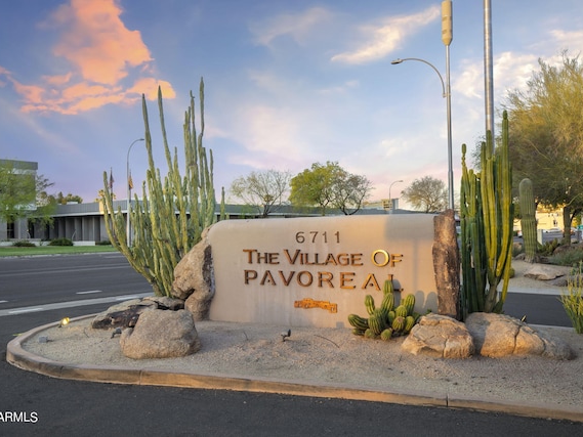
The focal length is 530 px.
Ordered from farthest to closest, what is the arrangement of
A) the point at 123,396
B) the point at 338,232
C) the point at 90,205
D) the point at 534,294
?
the point at 90,205 → the point at 534,294 → the point at 338,232 → the point at 123,396

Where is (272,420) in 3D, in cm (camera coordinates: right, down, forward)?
(-17, 176, 465)

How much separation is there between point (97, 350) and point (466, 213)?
5.43 metres

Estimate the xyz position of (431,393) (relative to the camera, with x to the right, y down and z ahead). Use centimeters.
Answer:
(132, 165, 502)

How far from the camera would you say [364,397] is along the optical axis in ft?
16.8

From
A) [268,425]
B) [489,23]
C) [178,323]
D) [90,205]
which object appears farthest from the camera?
[90,205]

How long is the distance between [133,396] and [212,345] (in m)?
1.66

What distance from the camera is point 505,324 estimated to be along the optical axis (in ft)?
21.3

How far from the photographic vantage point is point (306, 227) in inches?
330

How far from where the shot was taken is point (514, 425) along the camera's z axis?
4467 millimetres

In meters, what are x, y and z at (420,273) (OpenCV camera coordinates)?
(1.83, 0.78, 7.55)

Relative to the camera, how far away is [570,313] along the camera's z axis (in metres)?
7.86

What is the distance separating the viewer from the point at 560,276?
15.2m

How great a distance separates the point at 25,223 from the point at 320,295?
68865 millimetres

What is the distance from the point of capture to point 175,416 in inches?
188

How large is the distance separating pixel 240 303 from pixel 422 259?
3032mm

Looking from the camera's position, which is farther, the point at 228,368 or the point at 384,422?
the point at 228,368

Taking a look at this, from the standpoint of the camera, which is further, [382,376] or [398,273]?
[398,273]

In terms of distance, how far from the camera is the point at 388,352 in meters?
6.44

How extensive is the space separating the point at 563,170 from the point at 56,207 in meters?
62.2

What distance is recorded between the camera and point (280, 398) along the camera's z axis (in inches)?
204

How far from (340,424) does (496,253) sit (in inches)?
153

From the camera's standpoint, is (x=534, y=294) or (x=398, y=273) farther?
(x=534, y=294)
